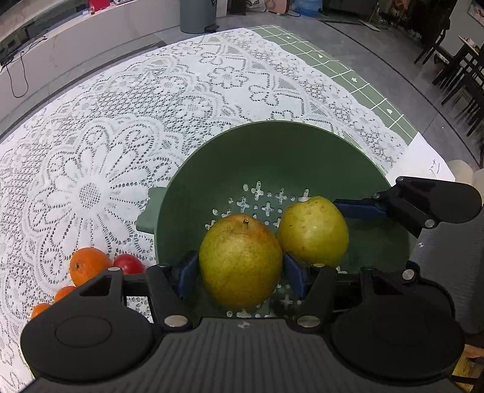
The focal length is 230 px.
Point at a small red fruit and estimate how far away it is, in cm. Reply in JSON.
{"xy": [130, 264], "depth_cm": 17.9}
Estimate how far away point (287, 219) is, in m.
0.17
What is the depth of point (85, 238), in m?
0.20
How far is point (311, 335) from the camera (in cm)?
5.4
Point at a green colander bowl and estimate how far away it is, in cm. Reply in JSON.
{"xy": [272, 151], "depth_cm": 21.0}
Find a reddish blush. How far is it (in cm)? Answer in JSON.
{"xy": [240, 266], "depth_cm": 12.0}
